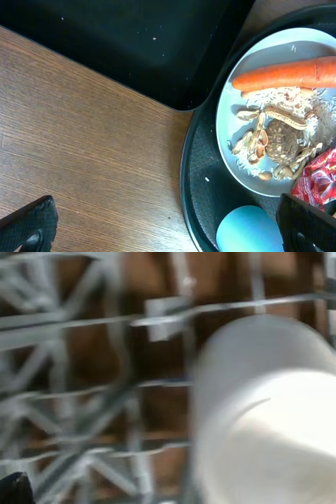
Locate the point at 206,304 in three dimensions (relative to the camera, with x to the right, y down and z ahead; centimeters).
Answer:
(2.2, -4.1, 19.5)

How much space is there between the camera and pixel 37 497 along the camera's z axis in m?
0.179

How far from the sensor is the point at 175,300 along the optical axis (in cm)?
18.9

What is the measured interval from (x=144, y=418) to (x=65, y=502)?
0.074 meters

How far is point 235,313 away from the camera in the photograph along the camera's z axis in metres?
0.193

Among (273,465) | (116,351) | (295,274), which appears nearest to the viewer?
(273,465)

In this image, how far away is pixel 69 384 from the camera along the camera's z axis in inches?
8.70

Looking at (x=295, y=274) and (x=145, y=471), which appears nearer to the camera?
(x=295, y=274)

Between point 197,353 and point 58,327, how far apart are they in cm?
8.1

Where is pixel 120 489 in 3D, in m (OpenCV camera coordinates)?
(-0.029, 0.070, 0.227)

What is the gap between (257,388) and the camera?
109 millimetres

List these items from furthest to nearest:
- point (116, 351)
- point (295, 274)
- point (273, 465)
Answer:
point (116, 351) → point (295, 274) → point (273, 465)

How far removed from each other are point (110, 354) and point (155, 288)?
0.047 metres

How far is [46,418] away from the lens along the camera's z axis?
22.5 centimetres

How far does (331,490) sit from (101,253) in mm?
154

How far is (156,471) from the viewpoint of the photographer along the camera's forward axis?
8.88 inches

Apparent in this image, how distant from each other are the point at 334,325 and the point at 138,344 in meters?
0.111

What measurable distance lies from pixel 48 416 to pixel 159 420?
69 mm

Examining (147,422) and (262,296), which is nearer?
(262,296)

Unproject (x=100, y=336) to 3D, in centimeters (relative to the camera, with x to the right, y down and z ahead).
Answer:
(-3.9, -2.5, 21.1)

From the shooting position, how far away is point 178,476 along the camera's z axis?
0.224 meters

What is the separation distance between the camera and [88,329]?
8.28 inches
